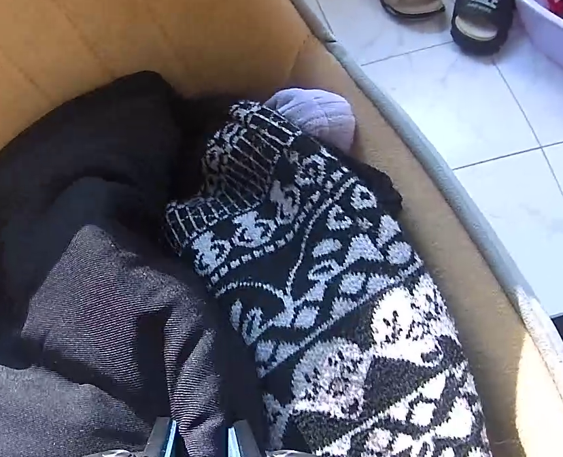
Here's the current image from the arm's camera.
The depth at the point at (246, 174) is 21.9 cm.
From the viewpoint of this photo, the point at (531, 379) is 15.6 cm away.
A straight line from the point at (358, 313) to the point at (531, 379) would be 6.6 cm long.
In the depth comparison of the point at (391, 321) and the point at (24, 9), the closer one is the point at (391, 321).
In camera coordinates, the point at (358, 313) has a depth of 16.8 cm.
The camera sees the point at (530, 128) at a depth of 86.2 cm.
From the look of it, the point at (305, 66) is 24.2 cm from the camera.
